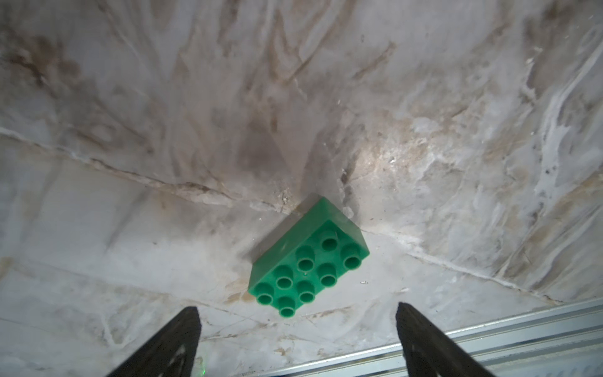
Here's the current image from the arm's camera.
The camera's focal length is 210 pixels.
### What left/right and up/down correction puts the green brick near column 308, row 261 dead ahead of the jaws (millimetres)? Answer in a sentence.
Adjust 5mm to the right and 10mm up.

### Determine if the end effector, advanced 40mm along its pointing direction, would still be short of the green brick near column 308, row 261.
No

